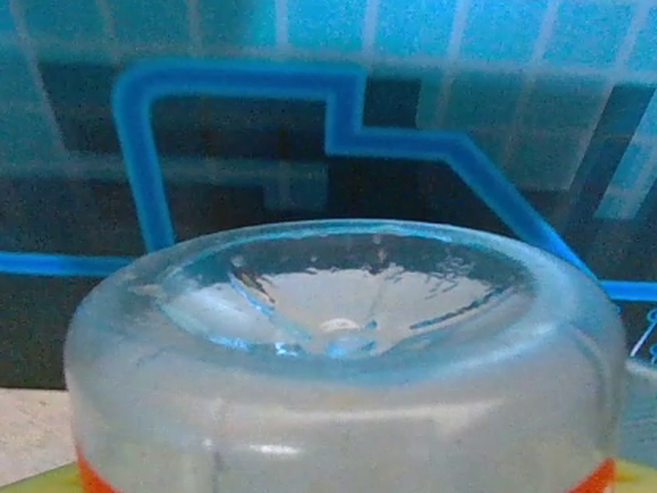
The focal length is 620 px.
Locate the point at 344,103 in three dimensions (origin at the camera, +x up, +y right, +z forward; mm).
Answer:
(67, 8, 292)

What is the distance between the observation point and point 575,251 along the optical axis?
0.36m

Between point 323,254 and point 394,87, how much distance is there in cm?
19.6

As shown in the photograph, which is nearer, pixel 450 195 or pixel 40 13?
pixel 40 13

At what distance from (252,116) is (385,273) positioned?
0.21m

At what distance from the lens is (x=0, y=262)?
38.0cm

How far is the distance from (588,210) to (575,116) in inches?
2.59

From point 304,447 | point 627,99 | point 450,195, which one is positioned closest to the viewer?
point 304,447

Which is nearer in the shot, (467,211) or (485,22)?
(485,22)

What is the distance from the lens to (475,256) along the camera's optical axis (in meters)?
0.10

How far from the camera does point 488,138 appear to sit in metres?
0.30

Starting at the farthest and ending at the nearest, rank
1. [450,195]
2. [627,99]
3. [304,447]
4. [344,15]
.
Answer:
[450,195], [627,99], [344,15], [304,447]

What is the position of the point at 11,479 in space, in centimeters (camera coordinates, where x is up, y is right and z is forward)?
(-16.5, -22.5, 44.0)

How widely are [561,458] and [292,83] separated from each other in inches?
9.70

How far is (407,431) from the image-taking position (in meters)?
0.05

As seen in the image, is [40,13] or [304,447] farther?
[40,13]

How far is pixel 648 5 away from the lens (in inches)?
9.89

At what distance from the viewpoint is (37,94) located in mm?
292

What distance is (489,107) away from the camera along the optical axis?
0.29 meters

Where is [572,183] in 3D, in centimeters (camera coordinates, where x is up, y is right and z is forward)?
(3.3, 12.9, 32.4)

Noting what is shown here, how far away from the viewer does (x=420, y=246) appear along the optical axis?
10.6 centimetres

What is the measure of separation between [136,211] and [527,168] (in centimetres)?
21.2

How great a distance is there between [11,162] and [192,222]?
97 mm
